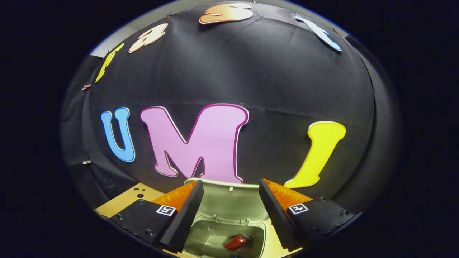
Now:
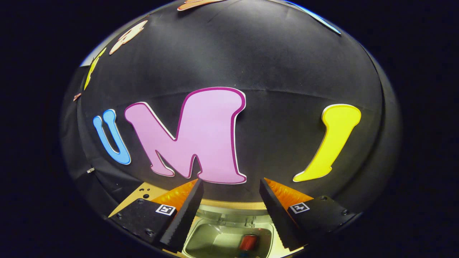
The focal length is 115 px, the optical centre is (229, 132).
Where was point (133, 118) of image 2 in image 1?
[149, 120]
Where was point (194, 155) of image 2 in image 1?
[200, 158]
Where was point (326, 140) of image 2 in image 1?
[312, 152]
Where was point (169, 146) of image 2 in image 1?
[179, 148]
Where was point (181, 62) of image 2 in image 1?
[201, 79]
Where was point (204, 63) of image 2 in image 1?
[219, 84]
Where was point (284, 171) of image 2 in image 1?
[276, 177]
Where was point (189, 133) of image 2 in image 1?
[199, 138]
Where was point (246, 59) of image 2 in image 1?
[252, 84]
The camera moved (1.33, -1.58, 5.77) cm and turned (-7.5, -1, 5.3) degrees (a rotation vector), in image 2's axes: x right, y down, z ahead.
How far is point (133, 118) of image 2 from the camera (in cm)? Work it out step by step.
Match in image 1: (149, 120)
Lens distortion: too large to triangulate
Depth ≈ 23.7 cm
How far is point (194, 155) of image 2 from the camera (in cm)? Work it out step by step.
Match in image 1: (200, 158)
Lens distortion: small
Without the rotation = (200, 158) rotated by (7.5, 1, -5.3) degrees = (205, 145)
Parallax in x = 205 - 194 = 11 px
Pixels from centre = 205 - 229 = -24 px
Depth = (focal length × move right - pixels from centre × move ahead) / parallax = (115 × 1.33 - (-24) × 5.77) / 11 = (152.95 - (-138.48)) / 11 = 291.43 / 11 = 26.5 cm
